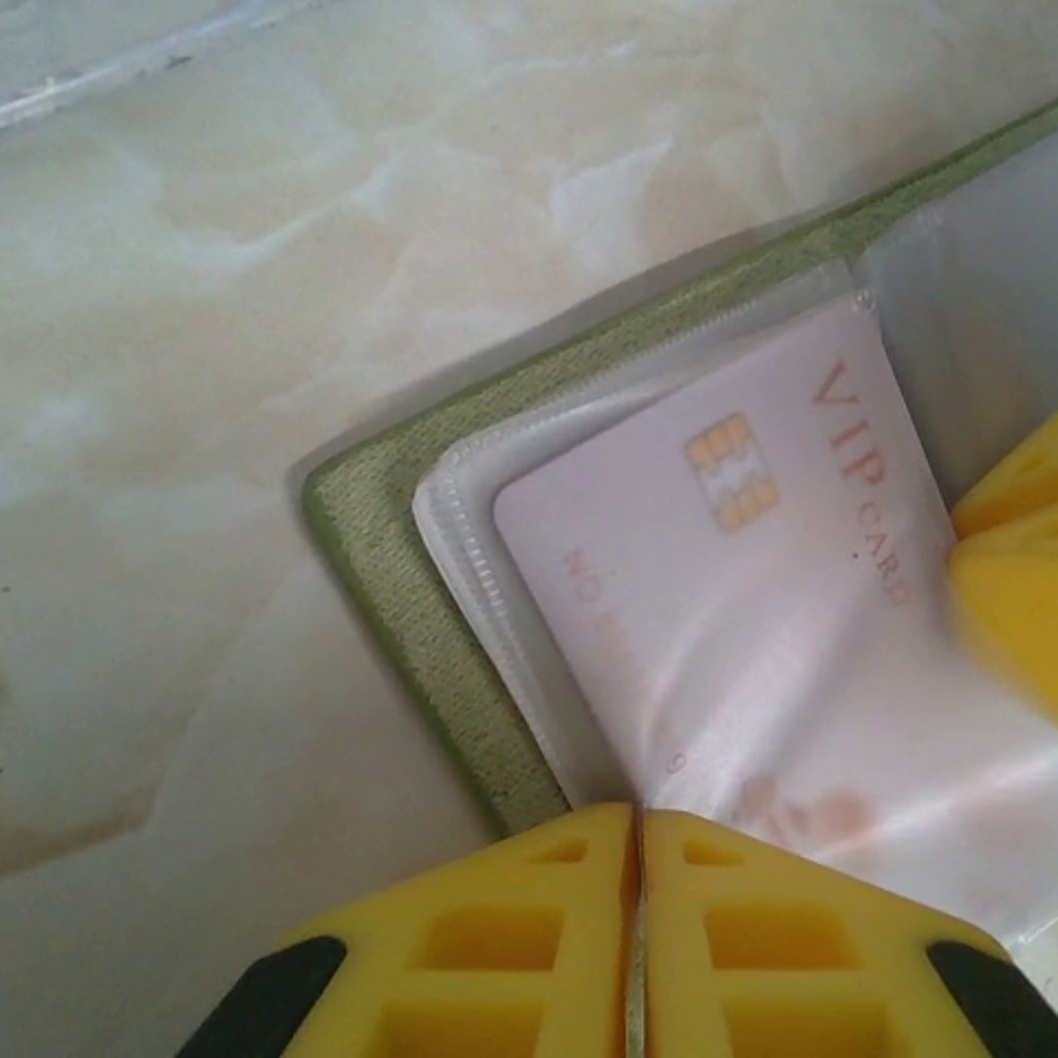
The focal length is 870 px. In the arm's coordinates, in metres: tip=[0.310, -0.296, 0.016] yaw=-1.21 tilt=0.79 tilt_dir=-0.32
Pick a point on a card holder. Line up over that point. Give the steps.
Card holder: at (378, 574)
Going straight down, the gripper lands at: (612, 844)
Error right in the picture: about -0.027 m
Error up in the picture: about 0.030 m
Picture right, in the arm's axes = (cos(yaw), sin(yaw)) = (cos(-1.21), sin(-1.21)) = (0.353, -0.936)
Picture up, in the arm's axes = (-sin(yaw), cos(yaw)) = (0.936, 0.353)
Move = error right * picture right + error up * picture up = -0.027 * (0.353, -0.936) + 0.030 * (0.936, 0.353) = (0.019, 0.036) m
Target = tip + move = (0.310, -0.296) + (0.019, 0.036) = (0.329, -0.260) m
Distance to move = sqrt(0.019^2 + 0.036^2) = 0.041 m
Lined up to begin with (within 0.02 m)? 0.041 >= 0.02, so no
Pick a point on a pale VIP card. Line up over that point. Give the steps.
Pale VIP card: at (728, 574)
Going straight down, the gripper lands at: (612, 844)
Error right in the picture: about 0.008 m
Error up in the picture: about 0.030 m
Picture right, in the arm's axes = (cos(yaw), sin(yaw)) = (cos(-1.21), sin(-1.21)) = (0.353, -0.936)
Picture up, in the arm's axes = (-sin(yaw), cos(yaw)) = (0.936, 0.353)
Move = error right * picture right + error up * picture up = 0.008 * (0.353, -0.936) + 0.030 * (0.936, 0.353) = (0.031, 0.003) m
Target = tip + move = (0.310, -0.296) + (0.031, 0.003) = (0.341, -0.293) m
Distance to move = sqrt(0.031^2 + 0.003^2) = 0.031 m
Lined up to begin with (within 0.02 m)? 0.031 >= 0.02, so no
